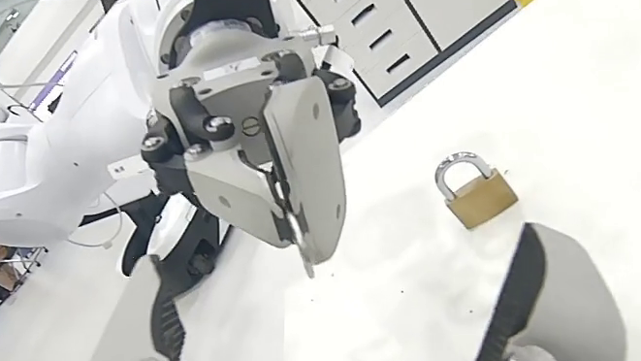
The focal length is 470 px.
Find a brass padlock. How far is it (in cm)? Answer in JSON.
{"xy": [486, 196], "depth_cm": 34.2}
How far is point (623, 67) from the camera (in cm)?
34.5
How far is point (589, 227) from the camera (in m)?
0.29
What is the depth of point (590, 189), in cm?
30.3
